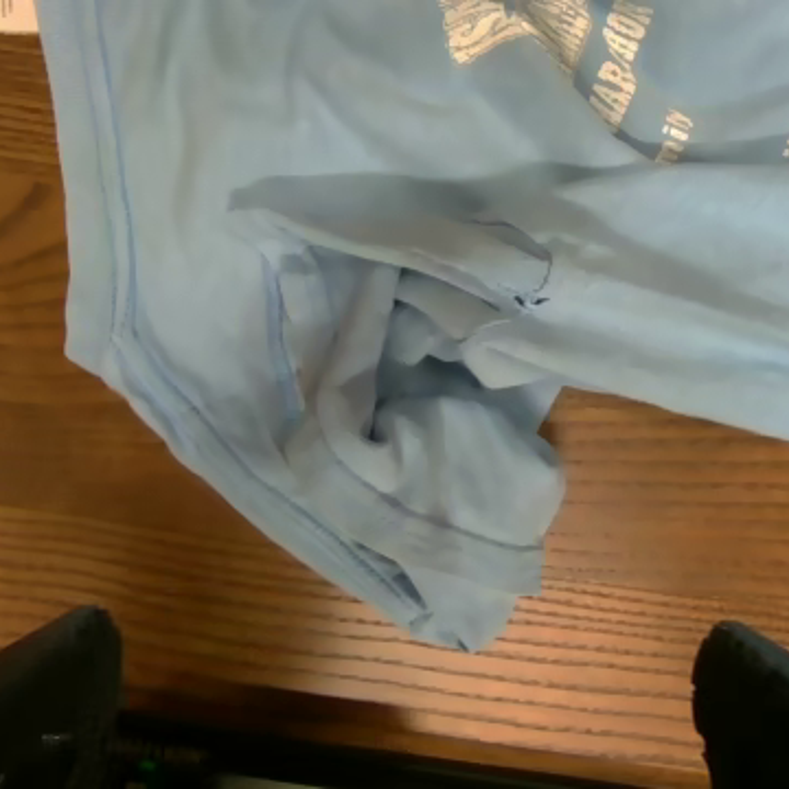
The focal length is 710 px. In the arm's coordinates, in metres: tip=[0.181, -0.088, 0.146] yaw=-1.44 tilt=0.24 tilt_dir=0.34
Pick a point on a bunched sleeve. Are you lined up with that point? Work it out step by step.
Bunched sleeve: at (421, 448)
Going straight down, the gripper lands at: (432, 422)
Gap right in the image ≈ -0.003 m
Gap up in the image ≈ -0.006 m
Image right, in the arm's axes = (cos(yaw), sin(yaw)) = (cos(-1.44), sin(-1.44)) = (0.130, -0.991)
Image up, in the arm's axes = (-sin(yaw), cos(yaw)) = (0.991, 0.130)
Move = gap right × image right + gap up × image up = -0.003 × (0.130, -0.991) + (-0.006) × (0.991, 0.130) = (-0.006, 0.002) m
Target = tip + move = (0.181, -0.088) + (-0.006, 0.002) = (0.175, -0.086) m
Distance to move = √((-0.006)² + 0.002²) = 0.006 m
Lined up (within 0.02 m)? 0.006 < 0.02, so yes
